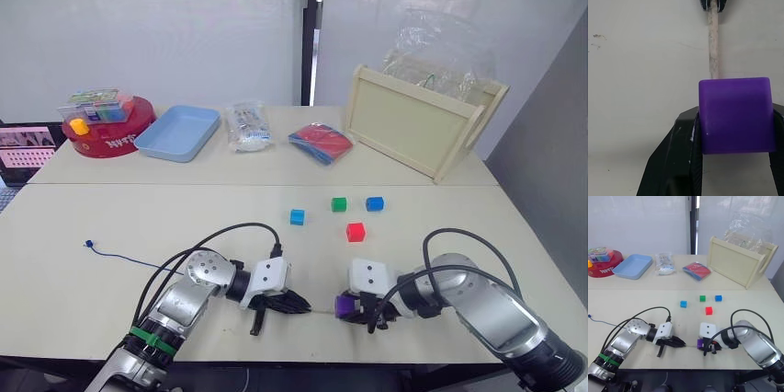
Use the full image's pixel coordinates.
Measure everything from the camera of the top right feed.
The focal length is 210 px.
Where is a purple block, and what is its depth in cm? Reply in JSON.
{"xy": [735, 114], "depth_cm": 7.9}
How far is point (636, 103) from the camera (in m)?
0.109
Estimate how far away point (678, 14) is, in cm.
11.6
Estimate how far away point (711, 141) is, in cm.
7.9
